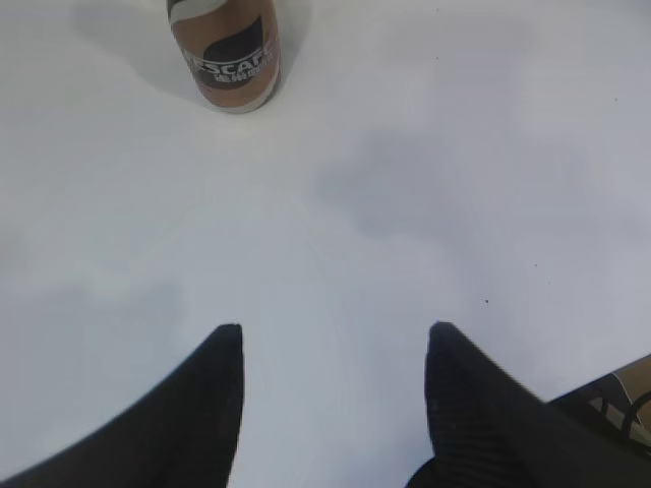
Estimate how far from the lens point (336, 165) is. Maybe 33.6 cm.
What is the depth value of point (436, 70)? Roughly 35.2 cm from the viewpoint.
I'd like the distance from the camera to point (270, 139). I'd say 33.8 cm.
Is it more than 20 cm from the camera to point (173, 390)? no
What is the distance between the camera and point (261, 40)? Depth: 27.5 cm.
